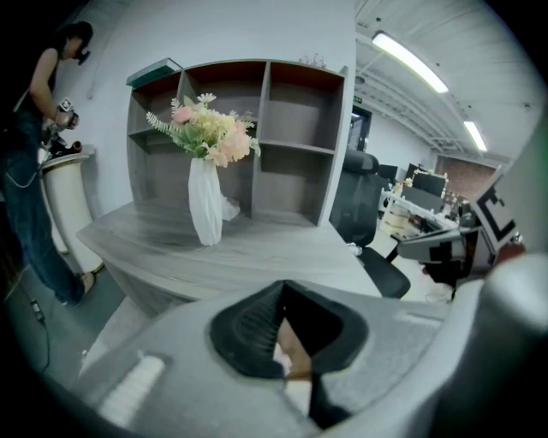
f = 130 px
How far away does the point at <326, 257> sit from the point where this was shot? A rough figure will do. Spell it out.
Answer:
Twelve inches.
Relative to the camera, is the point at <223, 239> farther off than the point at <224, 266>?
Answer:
Yes.
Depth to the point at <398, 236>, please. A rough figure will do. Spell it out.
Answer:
Twenty-seven inches.
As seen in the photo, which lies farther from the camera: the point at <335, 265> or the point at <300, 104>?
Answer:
The point at <300, 104>.
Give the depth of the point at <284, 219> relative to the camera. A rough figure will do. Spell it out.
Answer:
Twenty inches.
